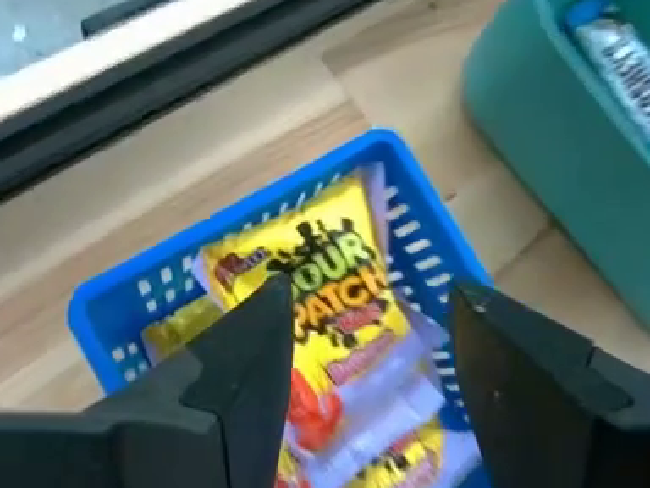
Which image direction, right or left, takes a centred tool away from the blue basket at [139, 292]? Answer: right
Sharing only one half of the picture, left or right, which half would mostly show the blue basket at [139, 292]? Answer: left
